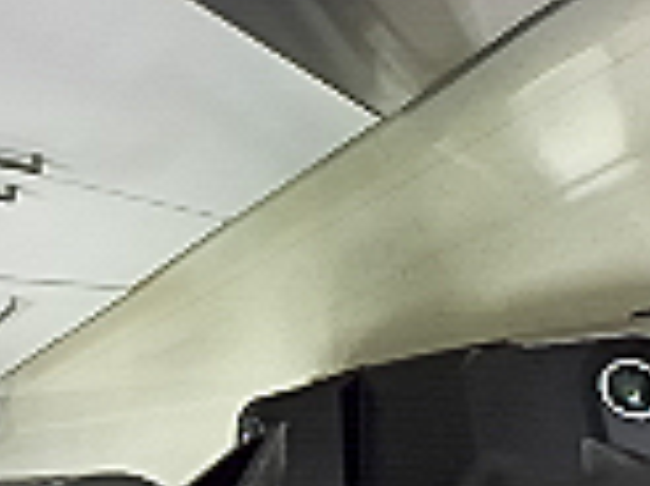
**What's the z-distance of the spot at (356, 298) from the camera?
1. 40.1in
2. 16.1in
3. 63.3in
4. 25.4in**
1

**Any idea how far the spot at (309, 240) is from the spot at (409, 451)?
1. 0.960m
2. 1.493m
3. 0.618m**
3

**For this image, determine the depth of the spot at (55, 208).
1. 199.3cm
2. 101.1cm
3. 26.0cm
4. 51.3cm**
2

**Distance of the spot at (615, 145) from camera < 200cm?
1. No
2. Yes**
2

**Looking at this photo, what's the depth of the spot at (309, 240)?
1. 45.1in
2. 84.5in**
1

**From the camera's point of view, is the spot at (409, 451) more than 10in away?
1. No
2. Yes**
2

